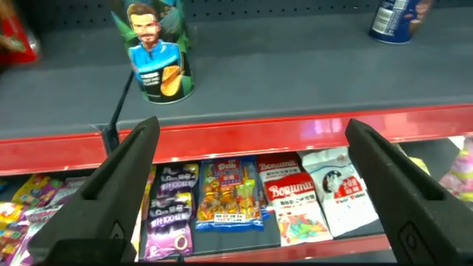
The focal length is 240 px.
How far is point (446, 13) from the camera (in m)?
0.487
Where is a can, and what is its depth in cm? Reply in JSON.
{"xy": [148, 19], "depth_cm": 22.0}
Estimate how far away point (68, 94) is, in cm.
30.8
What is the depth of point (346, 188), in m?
0.631
